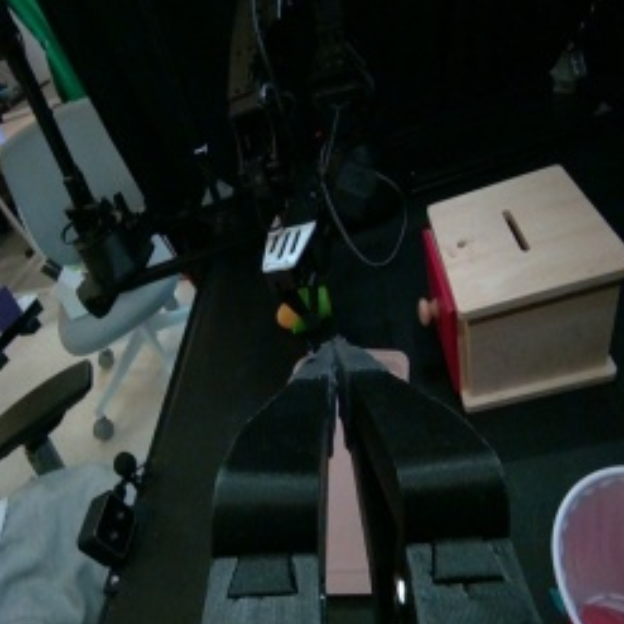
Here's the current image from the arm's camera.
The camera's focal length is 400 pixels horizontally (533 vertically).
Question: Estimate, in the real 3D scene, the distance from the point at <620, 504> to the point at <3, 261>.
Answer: 389.9 cm

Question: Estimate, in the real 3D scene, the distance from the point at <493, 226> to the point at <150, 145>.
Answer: 69.9 cm

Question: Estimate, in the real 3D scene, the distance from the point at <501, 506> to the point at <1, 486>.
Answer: 205.2 cm

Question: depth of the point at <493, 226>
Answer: 41.4 cm

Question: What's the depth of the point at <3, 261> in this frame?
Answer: 311.4 cm

